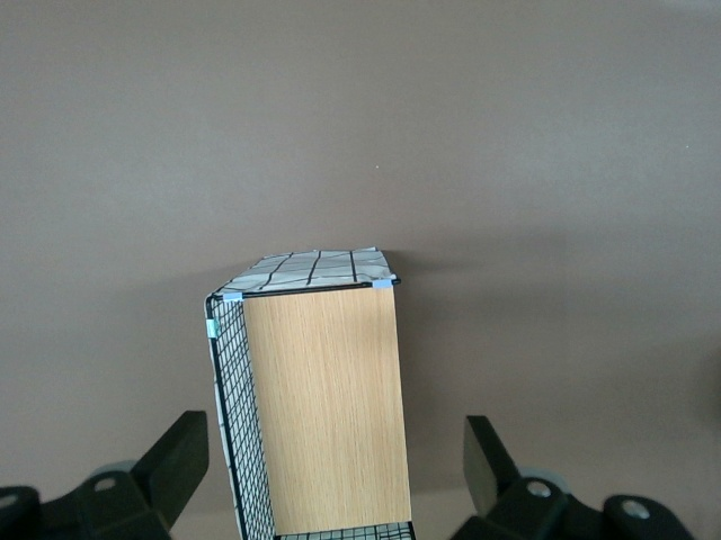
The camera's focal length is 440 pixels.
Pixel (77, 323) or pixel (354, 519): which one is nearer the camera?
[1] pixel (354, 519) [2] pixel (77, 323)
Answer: 1
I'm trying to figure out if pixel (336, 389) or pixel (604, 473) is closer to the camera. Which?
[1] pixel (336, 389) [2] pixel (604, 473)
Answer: 1
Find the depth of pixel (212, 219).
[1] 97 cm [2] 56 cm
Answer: 2
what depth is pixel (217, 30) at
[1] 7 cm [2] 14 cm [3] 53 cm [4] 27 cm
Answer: 3
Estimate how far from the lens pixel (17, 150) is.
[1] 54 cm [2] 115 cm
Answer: 1
